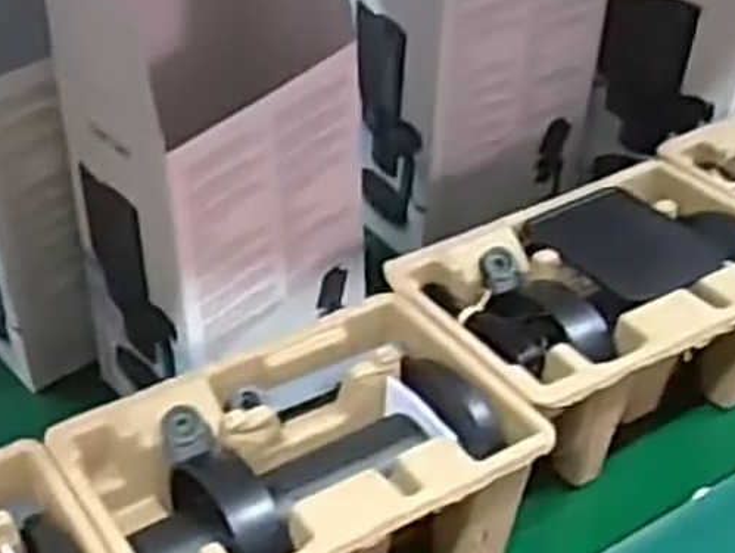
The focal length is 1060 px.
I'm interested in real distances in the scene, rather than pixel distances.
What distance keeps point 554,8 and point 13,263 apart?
1.331 ft

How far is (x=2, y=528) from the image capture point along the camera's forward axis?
1.599 feet

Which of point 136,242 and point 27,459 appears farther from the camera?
point 136,242

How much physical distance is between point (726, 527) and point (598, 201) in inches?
8.73

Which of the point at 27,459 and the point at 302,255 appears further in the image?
the point at 302,255

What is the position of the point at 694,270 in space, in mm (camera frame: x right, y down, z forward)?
(191, -1, 663)

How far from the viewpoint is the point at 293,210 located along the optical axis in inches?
24.60

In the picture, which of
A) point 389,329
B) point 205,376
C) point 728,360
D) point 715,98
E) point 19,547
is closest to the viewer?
point 19,547

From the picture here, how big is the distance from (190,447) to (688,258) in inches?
12.81

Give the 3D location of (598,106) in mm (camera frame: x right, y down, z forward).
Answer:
(172, -126, 857)

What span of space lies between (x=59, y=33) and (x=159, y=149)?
0.099 metres

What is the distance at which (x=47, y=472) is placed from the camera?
51.2cm

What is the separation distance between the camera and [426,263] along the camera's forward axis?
652 millimetres

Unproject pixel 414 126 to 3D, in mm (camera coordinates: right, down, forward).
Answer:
(31, -105, 777)

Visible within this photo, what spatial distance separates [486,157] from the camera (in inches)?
31.94

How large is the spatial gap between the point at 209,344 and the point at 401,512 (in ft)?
0.563

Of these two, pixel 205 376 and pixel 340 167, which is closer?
pixel 205 376

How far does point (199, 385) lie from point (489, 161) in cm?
33.7

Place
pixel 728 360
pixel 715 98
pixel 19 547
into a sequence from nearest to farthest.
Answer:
pixel 19 547 → pixel 728 360 → pixel 715 98

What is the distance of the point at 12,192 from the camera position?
628 mm

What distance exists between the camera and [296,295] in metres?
0.650

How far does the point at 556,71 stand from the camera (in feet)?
2.695

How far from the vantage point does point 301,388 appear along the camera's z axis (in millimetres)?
593
